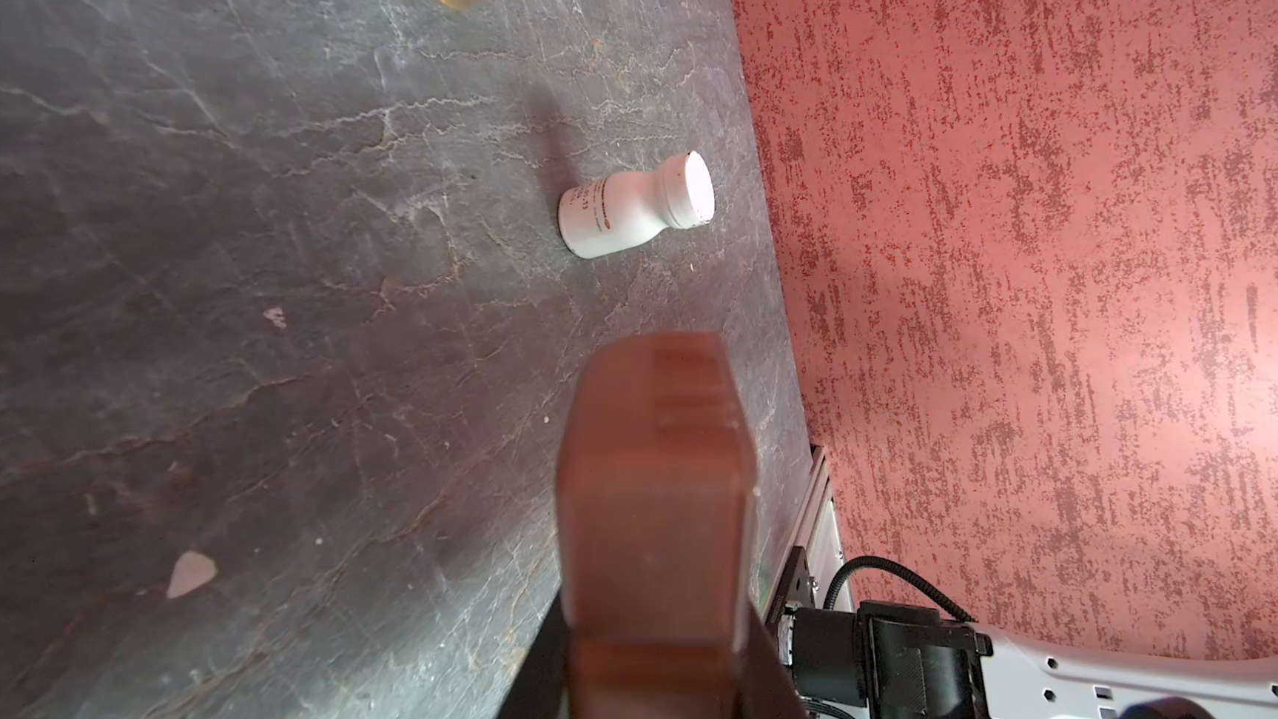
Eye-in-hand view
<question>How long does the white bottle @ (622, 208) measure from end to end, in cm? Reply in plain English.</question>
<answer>From one end to the other, the white bottle @ (622, 208) is roughly 7.7 cm.</answer>
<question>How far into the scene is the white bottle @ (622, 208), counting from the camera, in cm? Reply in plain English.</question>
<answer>From the lens, the white bottle @ (622, 208) is about 23.6 cm away.</answer>
